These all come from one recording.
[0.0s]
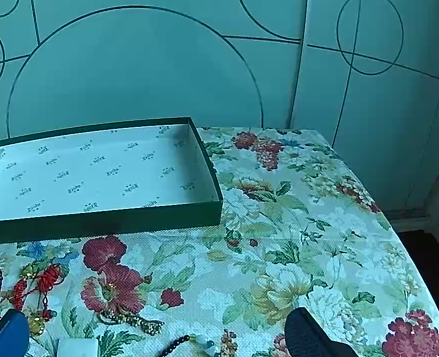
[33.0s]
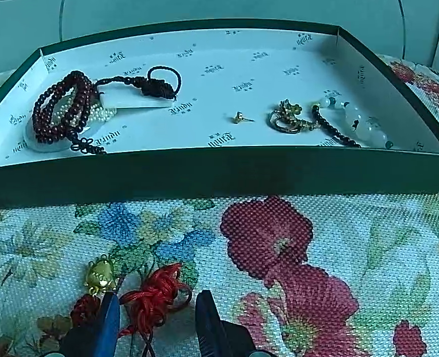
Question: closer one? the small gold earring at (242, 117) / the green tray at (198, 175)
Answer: I'd say the green tray.

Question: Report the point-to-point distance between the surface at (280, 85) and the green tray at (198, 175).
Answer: Around 14.6 cm.

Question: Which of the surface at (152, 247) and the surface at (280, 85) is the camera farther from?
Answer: The surface at (280, 85), by depth.

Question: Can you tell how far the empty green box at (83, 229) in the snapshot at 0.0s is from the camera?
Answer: It's 30.4 cm away.

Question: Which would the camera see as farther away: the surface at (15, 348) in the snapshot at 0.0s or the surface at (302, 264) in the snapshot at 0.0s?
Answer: The surface at (302, 264) in the snapshot at 0.0s lies farther out.

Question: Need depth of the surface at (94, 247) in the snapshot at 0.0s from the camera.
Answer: That's 30.2 cm.

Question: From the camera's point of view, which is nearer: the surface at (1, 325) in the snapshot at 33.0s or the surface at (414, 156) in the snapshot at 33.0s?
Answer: Looks like the surface at (1, 325) in the snapshot at 33.0s.

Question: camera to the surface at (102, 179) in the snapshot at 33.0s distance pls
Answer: 15.1 cm, roughly.

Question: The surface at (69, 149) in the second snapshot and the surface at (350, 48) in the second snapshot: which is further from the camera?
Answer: The surface at (350, 48) in the second snapshot.

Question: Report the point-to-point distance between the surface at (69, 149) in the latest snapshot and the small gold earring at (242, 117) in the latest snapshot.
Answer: About 12.3 cm, straight-line.

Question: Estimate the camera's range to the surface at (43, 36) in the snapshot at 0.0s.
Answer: Approximately 42.4 cm.

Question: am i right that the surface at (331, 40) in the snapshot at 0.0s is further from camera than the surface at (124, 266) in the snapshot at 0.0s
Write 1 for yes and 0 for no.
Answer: 1

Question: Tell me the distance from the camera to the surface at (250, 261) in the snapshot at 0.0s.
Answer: 31.1 cm.

